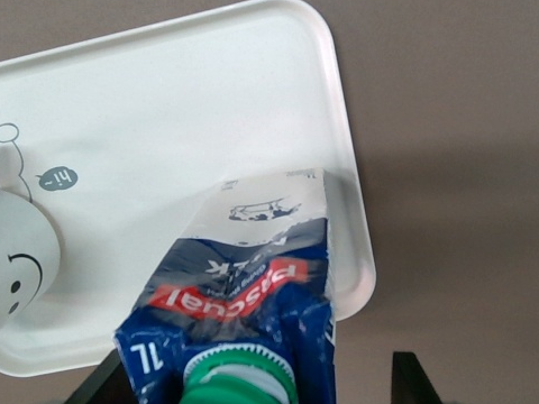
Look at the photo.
what correction lines the end effector up with the tray at <112, 130>? horizontal and vertical
(Unit: m)
=> 0.111 meters to the left, then 0.094 meters up.
How far forward of the tool tip is the tray at <112, 130>, along the tool axis? (Unit: m)
=> Approx. 0.139 meters.
